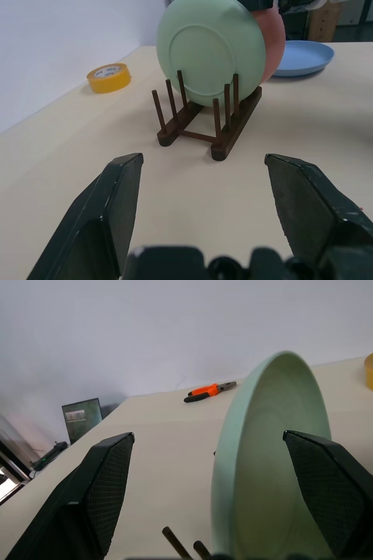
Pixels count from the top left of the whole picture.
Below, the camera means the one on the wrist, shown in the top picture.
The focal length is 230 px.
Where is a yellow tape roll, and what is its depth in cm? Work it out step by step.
Position in the image: (108, 78)
Edges: (89, 85), (129, 72)
Apparent size = sqrt((129 - 89)^2 + (85 - 72)^2) = 42 px
Actual size: about 10.2 cm
Depth = focal length * actual size / apparent size = 230 * 10.2 / 42 = 55.9 cm
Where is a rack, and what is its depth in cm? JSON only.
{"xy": [206, 119], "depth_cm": 41.0}
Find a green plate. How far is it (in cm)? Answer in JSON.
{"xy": [210, 49], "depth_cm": 31.6}
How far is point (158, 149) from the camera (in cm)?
36.6
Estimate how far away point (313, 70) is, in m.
0.467
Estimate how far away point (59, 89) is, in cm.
58.8
